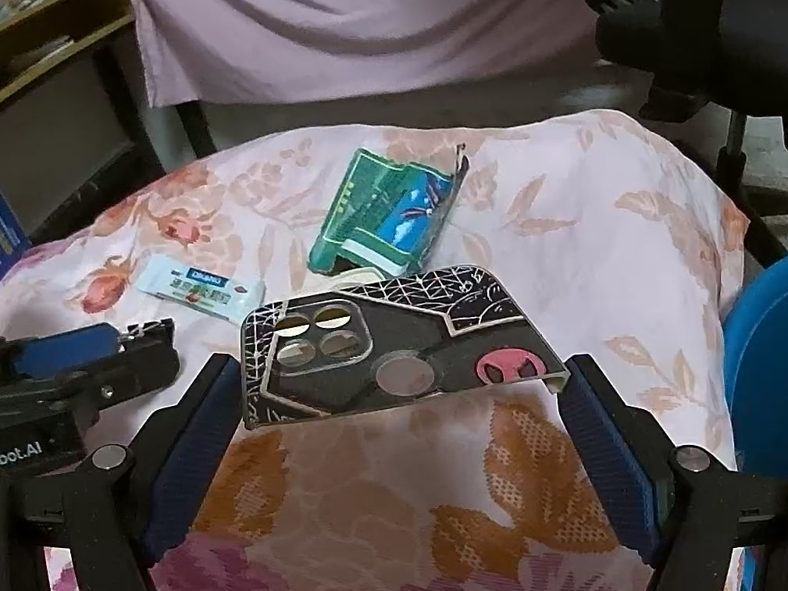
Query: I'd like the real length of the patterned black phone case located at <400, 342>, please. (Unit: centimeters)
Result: 7.2 cm
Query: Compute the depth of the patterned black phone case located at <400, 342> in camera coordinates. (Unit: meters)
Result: 0.112 m
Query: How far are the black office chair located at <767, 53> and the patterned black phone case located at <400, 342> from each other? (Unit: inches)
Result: 17.1 in
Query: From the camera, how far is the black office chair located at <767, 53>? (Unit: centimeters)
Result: 31.5 cm
